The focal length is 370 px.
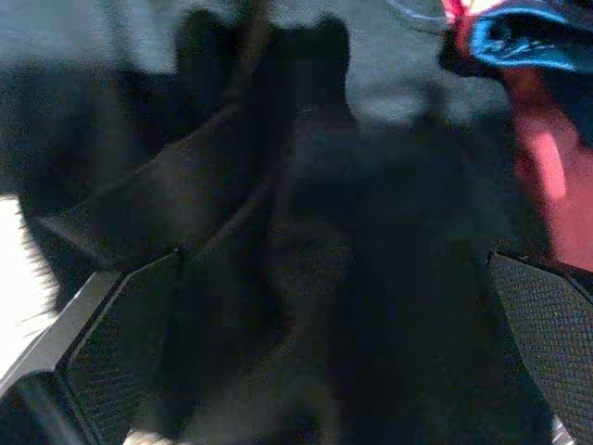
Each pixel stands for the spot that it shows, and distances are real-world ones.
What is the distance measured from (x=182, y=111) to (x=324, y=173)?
0.039 metres

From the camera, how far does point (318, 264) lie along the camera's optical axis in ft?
0.309

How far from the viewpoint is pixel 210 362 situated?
0.298 ft

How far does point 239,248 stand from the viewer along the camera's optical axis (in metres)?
0.090

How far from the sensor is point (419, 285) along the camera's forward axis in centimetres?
10.2

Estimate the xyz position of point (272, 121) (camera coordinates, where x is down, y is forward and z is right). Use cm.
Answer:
(-2.7, 9.3, -0.5)

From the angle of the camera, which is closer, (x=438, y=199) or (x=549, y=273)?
(x=549, y=273)

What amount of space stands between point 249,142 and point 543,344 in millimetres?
76

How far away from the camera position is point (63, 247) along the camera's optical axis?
3.30 inches

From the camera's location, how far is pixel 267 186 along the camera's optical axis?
0.092 metres

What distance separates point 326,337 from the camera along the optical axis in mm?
94

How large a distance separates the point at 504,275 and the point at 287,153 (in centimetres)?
5.8

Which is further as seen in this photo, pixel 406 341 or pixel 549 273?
pixel 406 341

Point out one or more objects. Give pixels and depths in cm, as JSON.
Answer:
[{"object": "black garment", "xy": [306, 232], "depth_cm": 9.4}]

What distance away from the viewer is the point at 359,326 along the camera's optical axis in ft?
0.319

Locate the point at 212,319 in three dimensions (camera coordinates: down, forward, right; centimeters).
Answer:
(2.3, 9.0, -2.0)

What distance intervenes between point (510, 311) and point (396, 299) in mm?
30

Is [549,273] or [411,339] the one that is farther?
[411,339]
